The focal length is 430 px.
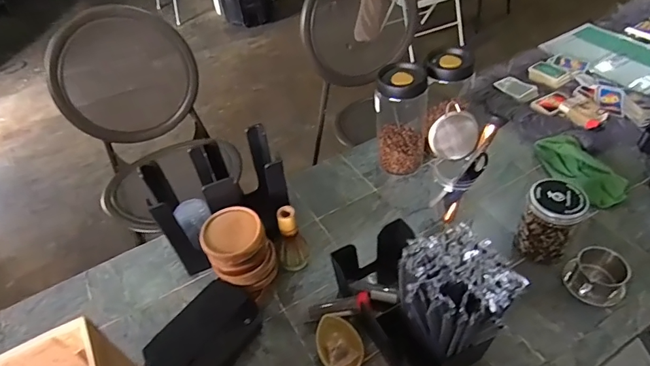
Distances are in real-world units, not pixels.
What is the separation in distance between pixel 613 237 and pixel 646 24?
36.66 inches

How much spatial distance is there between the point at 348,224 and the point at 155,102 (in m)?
2.108

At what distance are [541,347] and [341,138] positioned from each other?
3.004ft

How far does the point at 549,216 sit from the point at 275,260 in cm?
47.1

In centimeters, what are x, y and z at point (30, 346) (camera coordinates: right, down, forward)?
(-32.6, 18.1, 47.2)

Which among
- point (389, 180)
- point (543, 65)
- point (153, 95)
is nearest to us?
point (389, 180)

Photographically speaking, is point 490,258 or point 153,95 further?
point 153,95

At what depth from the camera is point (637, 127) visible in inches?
39.47

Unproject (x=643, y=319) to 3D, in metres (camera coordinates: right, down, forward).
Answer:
(0.517, 0.222, 0.693)

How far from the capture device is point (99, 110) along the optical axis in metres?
2.447

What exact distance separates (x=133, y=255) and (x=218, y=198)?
285 mm

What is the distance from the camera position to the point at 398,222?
0.751 meters

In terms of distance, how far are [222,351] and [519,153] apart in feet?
2.534

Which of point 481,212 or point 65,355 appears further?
point 481,212

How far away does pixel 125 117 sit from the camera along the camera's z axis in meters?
2.535

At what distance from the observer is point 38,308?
2.687 ft

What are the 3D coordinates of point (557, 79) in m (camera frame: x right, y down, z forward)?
(0.619, -0.276, 1.137)

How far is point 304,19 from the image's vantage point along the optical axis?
136.4cm

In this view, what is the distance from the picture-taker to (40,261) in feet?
7.189

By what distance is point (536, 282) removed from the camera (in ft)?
2.469

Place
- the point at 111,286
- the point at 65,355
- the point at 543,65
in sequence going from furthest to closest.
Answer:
1. the point at 543,65
2. the point at 111,286
3. the point at 65,355

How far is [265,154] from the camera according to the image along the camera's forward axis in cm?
83.4

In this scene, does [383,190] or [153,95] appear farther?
[153,95]
